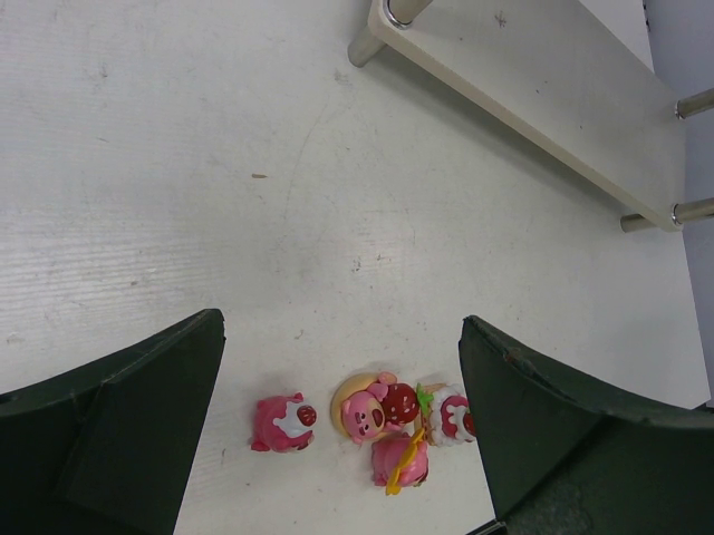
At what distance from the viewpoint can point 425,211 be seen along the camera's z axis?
0.433 meters

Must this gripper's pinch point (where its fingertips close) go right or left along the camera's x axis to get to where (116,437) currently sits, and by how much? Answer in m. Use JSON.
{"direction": "left", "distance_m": 0.041}

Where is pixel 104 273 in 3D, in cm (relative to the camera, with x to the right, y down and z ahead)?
(-16.4, 0.1, 28.5)

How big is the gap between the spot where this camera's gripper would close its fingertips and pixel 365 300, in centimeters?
23.7

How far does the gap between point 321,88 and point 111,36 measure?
16.5 cm

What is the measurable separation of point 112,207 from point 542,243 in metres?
0.450

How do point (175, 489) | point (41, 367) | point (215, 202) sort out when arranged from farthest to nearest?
point (215, 202) → point (41, 367) → point (175, 489)

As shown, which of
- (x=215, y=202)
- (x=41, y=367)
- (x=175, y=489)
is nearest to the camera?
(x=175, y=489)

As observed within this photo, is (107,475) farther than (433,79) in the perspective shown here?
No

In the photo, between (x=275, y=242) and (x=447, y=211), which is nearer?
(x=275, y=242)

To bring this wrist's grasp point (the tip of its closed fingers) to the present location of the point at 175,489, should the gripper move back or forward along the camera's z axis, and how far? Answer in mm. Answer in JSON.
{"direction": "back", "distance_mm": 37}

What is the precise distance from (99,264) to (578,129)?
1.558ft

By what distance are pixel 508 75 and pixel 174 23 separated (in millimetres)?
299

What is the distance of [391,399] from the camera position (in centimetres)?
33.8

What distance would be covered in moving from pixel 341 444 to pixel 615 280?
454mm

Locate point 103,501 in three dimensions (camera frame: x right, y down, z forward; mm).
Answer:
(-46, 42, 80)

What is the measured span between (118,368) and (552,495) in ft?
0.294

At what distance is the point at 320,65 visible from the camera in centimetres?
38.9

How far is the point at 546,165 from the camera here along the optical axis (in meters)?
0.543

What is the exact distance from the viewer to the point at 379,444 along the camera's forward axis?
1.209 feet

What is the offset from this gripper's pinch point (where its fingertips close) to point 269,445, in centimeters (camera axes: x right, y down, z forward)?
(-5.3, 10.0, 14.8)

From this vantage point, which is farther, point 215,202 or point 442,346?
point 442,346

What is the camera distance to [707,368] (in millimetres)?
722

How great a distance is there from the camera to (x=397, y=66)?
1.431ft

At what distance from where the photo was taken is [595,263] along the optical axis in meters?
0.573

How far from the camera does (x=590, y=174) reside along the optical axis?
1.592ft

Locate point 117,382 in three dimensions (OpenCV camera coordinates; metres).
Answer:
(-0.046, 0.022, 0.085)
